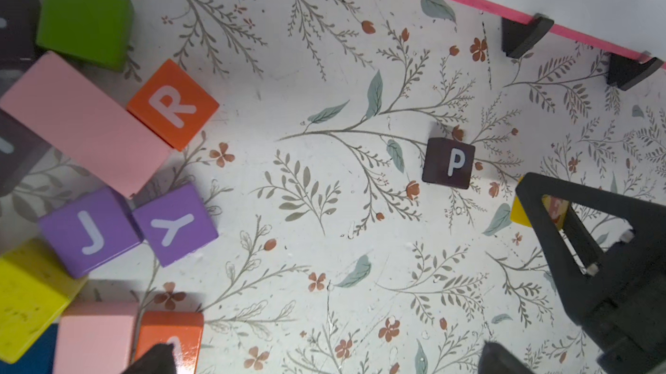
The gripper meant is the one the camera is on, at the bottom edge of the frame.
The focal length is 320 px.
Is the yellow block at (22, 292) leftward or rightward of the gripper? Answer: left
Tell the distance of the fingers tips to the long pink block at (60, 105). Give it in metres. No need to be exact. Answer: about 0.15 metres
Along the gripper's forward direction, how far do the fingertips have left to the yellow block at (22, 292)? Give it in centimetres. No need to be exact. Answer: about 3 centimetres
